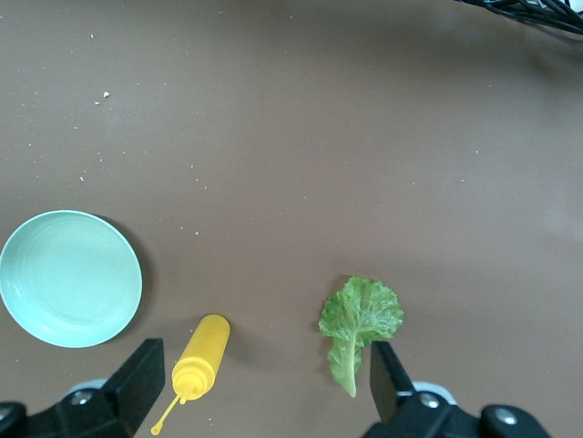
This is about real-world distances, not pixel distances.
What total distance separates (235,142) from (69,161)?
0.776 ft

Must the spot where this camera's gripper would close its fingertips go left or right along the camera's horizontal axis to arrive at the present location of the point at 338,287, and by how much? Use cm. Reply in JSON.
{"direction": "right", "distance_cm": 7.8}

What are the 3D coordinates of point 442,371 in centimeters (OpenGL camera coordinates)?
(23.4, -23.8, -55.1)

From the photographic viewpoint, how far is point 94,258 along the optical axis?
508 mm

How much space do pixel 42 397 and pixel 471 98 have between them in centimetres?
78.2

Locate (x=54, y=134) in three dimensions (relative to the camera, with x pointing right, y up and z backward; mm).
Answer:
(-336, 120, -490)

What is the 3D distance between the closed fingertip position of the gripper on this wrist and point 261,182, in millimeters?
363

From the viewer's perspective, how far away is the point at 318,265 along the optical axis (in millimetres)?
525

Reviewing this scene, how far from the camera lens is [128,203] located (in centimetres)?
50.4

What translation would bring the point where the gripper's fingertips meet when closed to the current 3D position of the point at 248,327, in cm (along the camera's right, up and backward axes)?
(-5.8, -10.1, -36.9)

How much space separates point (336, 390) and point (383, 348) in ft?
1.528

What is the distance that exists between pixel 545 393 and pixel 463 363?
5.78 inches

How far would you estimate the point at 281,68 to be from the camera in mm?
489

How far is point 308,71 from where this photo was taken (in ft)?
1.610

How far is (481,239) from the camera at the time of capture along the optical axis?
1.731 ft

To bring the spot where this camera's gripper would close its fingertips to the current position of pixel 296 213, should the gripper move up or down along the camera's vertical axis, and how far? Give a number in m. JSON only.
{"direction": "up", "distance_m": 0.071}

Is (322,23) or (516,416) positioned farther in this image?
(322,23)

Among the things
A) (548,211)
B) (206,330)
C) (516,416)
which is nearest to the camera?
(516,416)

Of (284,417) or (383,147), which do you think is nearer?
(383,147)

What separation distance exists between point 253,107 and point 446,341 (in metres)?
0.458

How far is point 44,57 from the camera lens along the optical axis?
18.77 inches

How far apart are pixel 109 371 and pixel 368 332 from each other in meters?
0.398

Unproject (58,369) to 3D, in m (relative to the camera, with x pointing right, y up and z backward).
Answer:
(-0.358, -0.226, -0.531)

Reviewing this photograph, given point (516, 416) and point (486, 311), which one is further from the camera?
point (486, 311)

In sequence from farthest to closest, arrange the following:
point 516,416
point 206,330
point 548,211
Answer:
point 548,211, point 206,330, point 516,416

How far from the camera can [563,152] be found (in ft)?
1.694

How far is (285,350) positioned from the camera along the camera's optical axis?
540 mm
